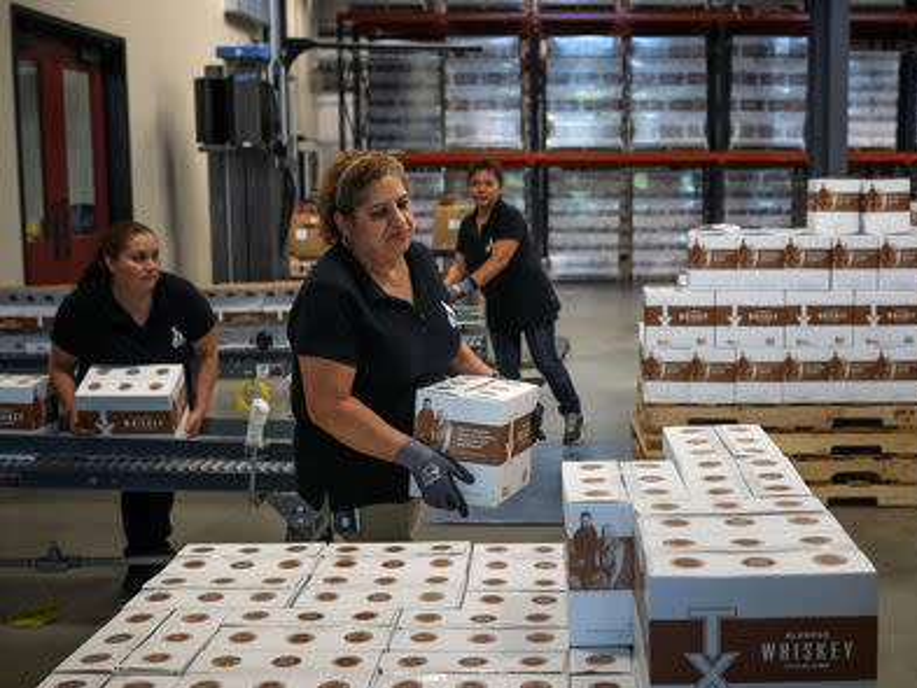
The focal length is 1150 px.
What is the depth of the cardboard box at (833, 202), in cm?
612.9
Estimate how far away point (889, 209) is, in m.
6.082
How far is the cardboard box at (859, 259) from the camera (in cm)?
601.2
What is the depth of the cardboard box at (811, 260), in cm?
600.4
